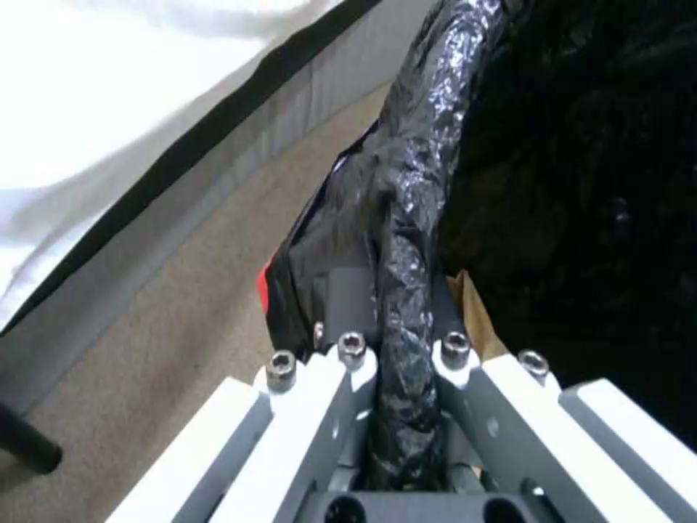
Point <208, 26> closer than point <602, 279>? True or false?

False.

I wonder if point <130, 457> is further away from the camera than point <122, 294>. True or false?

False.

Which is farther away in this picture, point <213, 215> or point <443, 120>?

point <213, 215>

How much distance separates the camera from point <95, 460>, in m?

0.434

What is the direct line distance between point <213, 215> and point <95, 460>, in m?

0.328

